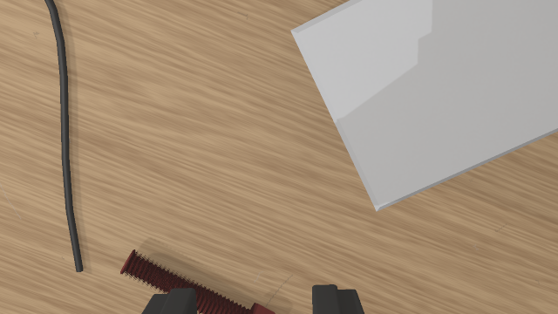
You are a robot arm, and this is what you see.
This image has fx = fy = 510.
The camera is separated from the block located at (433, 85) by 140 mm.
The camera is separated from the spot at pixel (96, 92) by 210 mm.
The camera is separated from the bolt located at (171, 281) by 216 mm.
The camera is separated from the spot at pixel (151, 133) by 213 mm.
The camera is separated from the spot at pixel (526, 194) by 214 mm.
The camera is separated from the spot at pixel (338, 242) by 222 mm.
